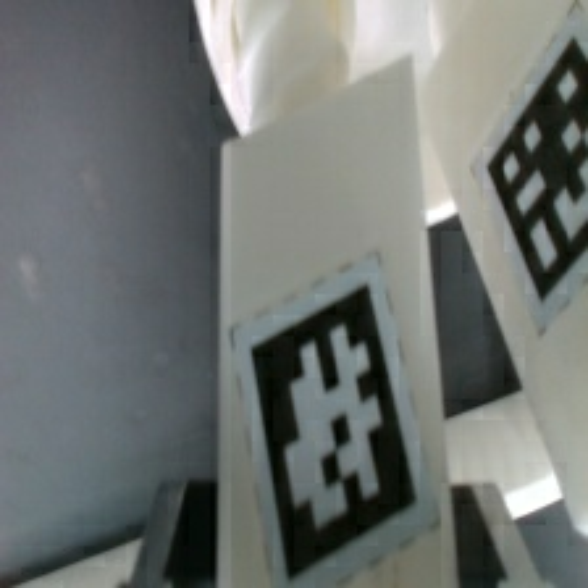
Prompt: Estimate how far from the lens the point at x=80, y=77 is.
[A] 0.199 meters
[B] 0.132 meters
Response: B

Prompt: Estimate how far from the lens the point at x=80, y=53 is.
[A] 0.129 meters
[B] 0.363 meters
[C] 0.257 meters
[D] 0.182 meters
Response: A

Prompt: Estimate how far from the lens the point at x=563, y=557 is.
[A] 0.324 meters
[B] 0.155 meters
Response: A

